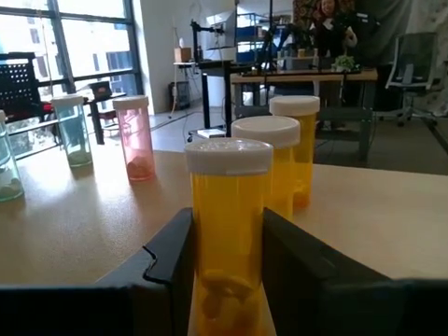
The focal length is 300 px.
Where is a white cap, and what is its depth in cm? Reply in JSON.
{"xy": [229, 157], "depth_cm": 8.1}
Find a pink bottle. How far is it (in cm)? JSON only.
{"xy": [130, 106], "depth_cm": 21.7}
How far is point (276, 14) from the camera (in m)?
4.532
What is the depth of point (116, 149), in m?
0.313
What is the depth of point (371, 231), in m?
0.150
